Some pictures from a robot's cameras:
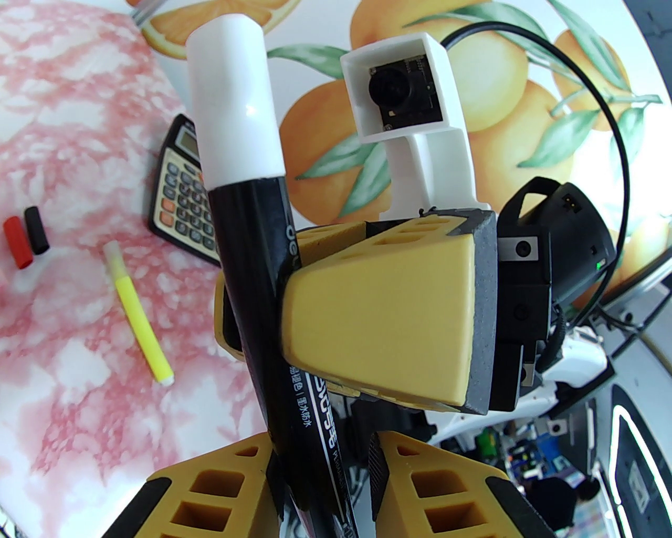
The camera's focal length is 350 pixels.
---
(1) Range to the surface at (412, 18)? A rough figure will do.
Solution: 0.45m
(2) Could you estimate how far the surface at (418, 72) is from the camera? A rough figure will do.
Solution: 0.11m
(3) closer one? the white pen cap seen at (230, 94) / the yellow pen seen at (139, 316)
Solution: the white pen cap
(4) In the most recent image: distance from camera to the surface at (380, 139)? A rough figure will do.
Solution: 0.13m
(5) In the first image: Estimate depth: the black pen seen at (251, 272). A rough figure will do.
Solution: 0.06m
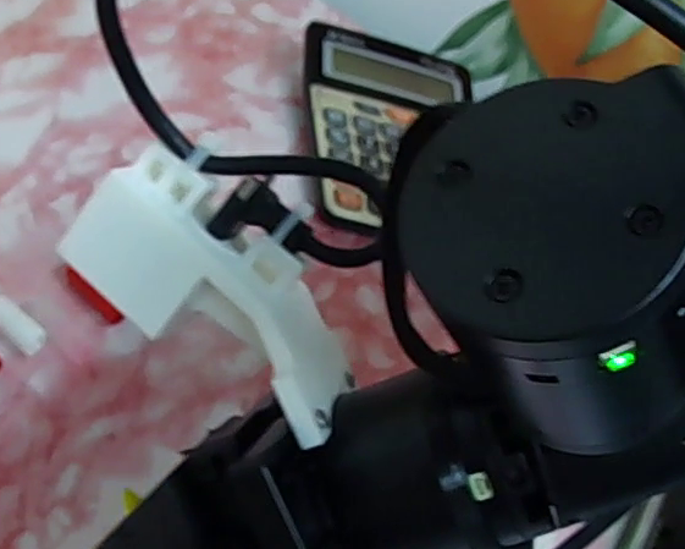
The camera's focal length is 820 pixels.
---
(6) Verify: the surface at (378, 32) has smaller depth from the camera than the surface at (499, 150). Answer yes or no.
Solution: no
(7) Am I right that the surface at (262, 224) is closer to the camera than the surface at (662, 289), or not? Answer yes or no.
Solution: no
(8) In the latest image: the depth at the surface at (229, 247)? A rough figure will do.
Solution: 0.23m
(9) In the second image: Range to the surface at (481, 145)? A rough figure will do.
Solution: 0.15m
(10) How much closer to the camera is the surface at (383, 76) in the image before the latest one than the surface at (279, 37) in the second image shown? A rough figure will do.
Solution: 0.54m
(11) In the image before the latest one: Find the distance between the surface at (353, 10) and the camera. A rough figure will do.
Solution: 0.46m
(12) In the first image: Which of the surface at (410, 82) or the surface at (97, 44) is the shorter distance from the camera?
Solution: the surface at (410, 82)
